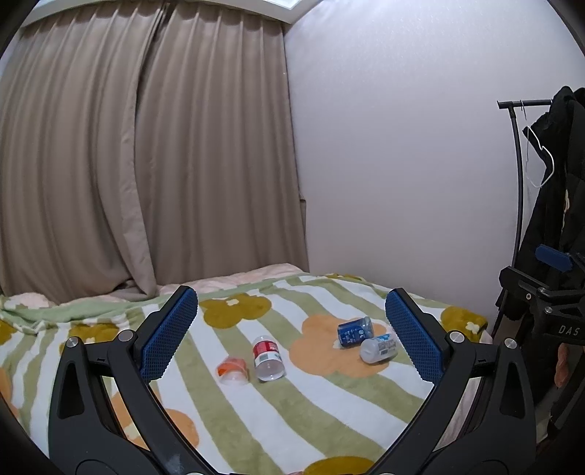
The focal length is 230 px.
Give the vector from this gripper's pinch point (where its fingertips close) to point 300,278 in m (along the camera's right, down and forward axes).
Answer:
(0.041, 0.170, 0.805)

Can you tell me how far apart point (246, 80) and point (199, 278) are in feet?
3.559

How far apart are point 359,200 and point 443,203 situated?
0.380m

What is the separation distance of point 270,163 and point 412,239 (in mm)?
789

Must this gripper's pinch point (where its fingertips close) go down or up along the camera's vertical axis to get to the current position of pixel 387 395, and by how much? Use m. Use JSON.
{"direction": "down", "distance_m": 0.294}

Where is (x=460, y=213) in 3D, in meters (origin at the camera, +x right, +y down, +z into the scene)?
(0.561, -0.056, 0.587)

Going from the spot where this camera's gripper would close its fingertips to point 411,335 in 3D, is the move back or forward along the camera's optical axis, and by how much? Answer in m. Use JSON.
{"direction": "back", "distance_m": 0.049}

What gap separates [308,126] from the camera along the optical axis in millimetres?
1072

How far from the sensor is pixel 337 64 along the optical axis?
31.56 inches

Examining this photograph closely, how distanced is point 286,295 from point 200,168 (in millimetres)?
727

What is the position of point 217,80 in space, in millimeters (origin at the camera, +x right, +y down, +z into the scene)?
(-375, -772, 929)

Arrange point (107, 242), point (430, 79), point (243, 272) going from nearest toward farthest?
point (430, 79), point (107, 242), point (243, 272)

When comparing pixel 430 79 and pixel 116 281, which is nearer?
pixel 430 79

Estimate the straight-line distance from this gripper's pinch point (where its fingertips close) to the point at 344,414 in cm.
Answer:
36.6

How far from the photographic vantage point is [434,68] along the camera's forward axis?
49.2cm

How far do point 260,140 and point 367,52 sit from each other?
2.306 ft

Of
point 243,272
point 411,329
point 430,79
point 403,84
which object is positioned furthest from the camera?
point 243,272

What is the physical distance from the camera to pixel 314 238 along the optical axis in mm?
1262

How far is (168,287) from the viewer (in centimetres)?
96.5

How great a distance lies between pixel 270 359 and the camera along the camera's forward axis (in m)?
0.426

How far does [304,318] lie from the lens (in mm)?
663

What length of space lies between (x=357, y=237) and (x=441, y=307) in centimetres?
52.1

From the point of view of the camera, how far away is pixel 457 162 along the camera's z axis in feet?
1.813

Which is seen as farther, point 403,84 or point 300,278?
point 300,278

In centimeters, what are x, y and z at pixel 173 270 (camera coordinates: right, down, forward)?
(-59.7, 20.8, 103.1)

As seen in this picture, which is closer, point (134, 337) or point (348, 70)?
point (134, 337)

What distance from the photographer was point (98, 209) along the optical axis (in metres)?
0.684
